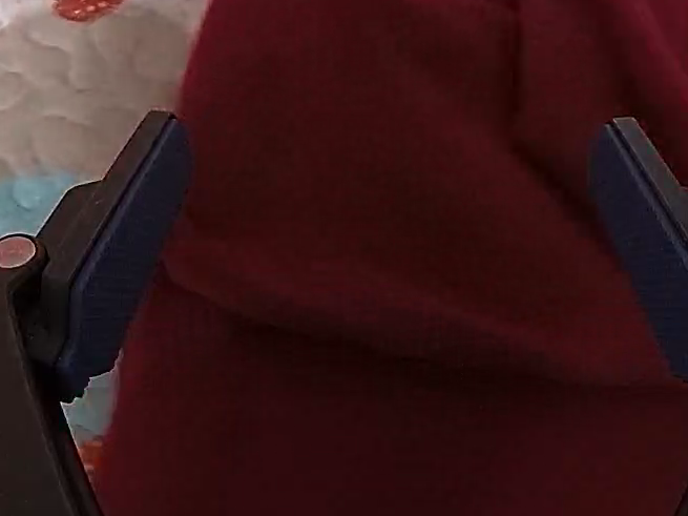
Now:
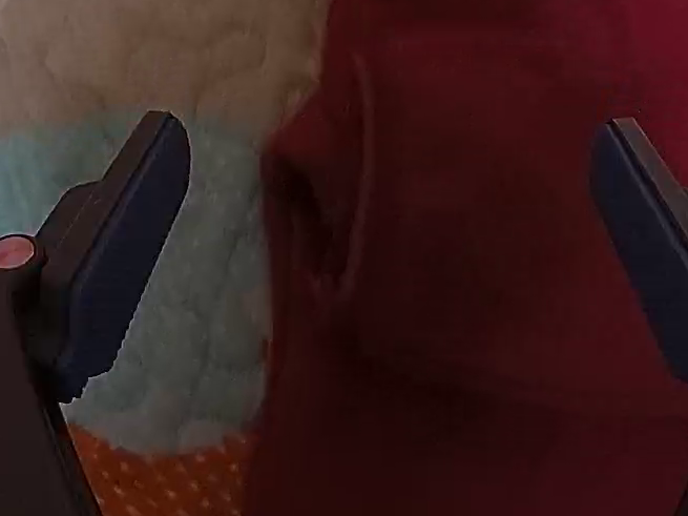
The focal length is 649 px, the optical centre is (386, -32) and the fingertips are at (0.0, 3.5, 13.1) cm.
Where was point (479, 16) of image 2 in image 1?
[305, 82]
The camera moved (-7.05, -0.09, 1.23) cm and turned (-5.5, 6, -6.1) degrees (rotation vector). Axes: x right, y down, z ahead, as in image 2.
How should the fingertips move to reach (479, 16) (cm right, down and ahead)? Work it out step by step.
Same point in image 1: (305, 82)
Lens distortion: small
Without the rotation = (305, 82) rotated by (5.5, -6, 6.1) degrees = (228, 7)
Parallax in x = 228 - 479 = -251 px
Pixels from centre = 228 - 386 = -158 px
Depth = (focal length × move right - pixels from centre × move ahead) / parallax = (649 × (-7.05) - (-158) × 1.23) / (-251) = (-4575.45 - (-194.34)) / (-251) = -4381.11 / (-251) = 17.5 cm
Right of the camera = (x - centre x) × depth / focal length = (479 - 386) × 17.5 / 649 = 2.5 cm
Down from the camera = (y - centre y) × depth / focal length = (16 - (-32)) × 17.5 / 649 = 1.3 cm
Offset = (right, down, depth) - fingertips = (2.5, 1.3, 17.5) - (0.0, 3.5, 13.1) = (2.5, -2.2, 4.4) cm
Between the fingers? no
